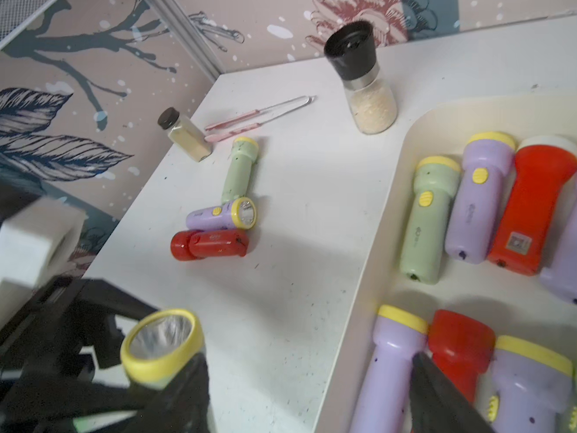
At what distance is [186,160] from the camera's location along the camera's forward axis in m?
0.670

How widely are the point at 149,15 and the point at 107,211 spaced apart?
0.450 m

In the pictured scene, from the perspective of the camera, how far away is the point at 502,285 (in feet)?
0.832

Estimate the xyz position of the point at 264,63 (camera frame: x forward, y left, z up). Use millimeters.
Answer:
(741, 59, 366)

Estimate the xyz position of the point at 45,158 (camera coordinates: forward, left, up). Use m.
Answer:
(0.629, 0.491, 0.111)

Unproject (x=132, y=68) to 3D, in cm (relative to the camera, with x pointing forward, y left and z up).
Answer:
(70.7, 36.7, 32.9)

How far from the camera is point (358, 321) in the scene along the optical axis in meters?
0.248

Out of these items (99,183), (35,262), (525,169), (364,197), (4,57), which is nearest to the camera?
(35,262)

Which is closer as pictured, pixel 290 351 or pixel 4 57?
pixel 290 351

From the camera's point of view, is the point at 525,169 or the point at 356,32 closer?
the point at 525,169

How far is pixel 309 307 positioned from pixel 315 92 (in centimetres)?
37.3

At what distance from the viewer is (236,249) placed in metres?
0.425

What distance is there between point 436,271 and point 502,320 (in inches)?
2.45

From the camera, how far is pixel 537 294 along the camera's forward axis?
23.7cm

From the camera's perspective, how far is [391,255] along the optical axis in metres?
0.285

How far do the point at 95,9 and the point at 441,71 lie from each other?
70.7 cm

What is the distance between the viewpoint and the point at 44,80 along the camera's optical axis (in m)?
0.602

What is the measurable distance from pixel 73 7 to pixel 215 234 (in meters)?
0.560

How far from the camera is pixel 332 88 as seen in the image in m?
0.523

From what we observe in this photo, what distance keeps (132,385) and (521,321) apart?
288 mm

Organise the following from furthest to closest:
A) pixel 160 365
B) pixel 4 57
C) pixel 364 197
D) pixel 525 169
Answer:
pixel 4 57, pixel 364 197, pixel 525 169, pixel 160 365

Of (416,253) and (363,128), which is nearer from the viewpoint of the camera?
(416,253)

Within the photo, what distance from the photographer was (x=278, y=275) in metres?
0.392
